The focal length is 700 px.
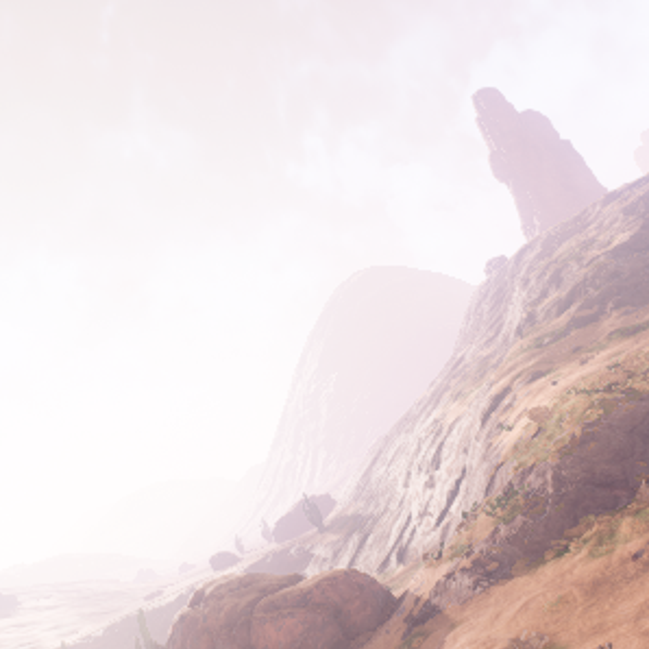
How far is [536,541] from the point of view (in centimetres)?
2783

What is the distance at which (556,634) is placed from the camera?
2081 cm

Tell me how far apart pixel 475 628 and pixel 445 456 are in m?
28.4

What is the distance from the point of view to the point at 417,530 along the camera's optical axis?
52410 millimetres

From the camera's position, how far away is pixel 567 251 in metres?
71.1

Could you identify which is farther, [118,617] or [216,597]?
[118,617]

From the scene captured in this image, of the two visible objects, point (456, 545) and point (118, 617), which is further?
point (118, 617)

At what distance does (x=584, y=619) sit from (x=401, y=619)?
9.40m

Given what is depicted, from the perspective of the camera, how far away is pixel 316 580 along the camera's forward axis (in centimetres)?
3133

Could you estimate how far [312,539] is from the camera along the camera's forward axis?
2818 inches

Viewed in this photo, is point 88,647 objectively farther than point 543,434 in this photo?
Yes

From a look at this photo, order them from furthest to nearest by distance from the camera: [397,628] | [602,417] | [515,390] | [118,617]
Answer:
[118,617]
[515,390]
[602,417]
[397,628]

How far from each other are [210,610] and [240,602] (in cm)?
167

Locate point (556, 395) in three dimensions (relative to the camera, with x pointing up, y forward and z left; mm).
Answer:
(-3890, 39830, -12960)

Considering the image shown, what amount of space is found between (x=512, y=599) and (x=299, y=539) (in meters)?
54.4

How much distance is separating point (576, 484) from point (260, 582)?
15.1 m

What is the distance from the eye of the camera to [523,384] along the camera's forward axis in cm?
4545

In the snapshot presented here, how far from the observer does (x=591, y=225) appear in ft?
248

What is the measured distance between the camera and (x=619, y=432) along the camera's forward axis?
30847 millimetres

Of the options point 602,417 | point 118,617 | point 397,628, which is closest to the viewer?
point 397,628

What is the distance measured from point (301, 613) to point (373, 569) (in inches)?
999

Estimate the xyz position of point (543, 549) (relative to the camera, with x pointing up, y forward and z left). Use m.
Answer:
(-8.49, 27.31, -8.26)

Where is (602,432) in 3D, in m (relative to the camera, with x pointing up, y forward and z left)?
(-4.64, 31.18, -12.09)
